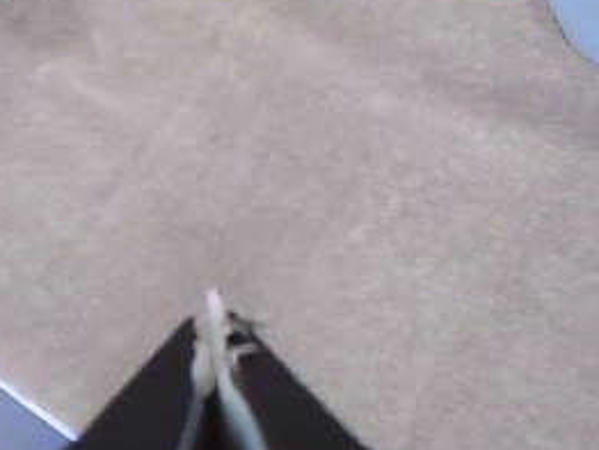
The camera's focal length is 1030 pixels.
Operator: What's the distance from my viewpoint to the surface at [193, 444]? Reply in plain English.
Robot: Around 106 mm.
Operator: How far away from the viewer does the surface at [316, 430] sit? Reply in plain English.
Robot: Roughly 101 mm.
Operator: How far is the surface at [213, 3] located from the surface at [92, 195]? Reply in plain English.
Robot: That's roughly 93 mm.
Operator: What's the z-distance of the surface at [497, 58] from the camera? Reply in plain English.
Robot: Maybe 372 mm.
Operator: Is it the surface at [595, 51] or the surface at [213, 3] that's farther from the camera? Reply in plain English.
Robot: It's the surface at [213, 3].
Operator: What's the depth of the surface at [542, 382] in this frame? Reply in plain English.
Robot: Estimated at 331 mm.
